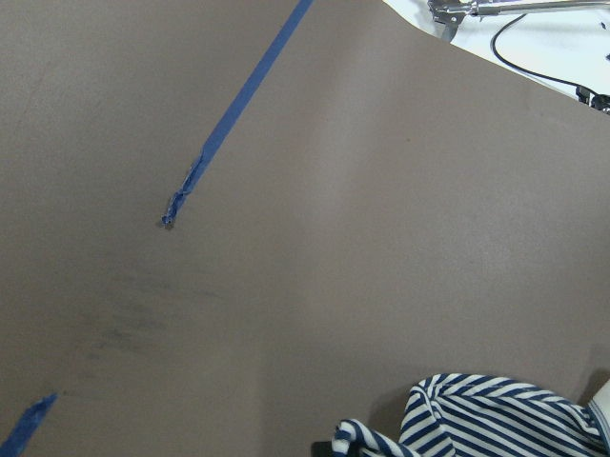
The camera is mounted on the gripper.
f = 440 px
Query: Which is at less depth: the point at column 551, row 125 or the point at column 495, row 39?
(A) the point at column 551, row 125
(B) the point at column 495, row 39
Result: A
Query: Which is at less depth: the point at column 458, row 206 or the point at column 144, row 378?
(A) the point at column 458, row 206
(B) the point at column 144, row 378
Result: B
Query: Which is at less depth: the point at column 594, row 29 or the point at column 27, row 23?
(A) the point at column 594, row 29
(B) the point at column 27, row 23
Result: B
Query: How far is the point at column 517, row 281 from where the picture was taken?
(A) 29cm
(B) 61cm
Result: A
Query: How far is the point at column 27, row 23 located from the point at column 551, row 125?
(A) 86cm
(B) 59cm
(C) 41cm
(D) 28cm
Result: C
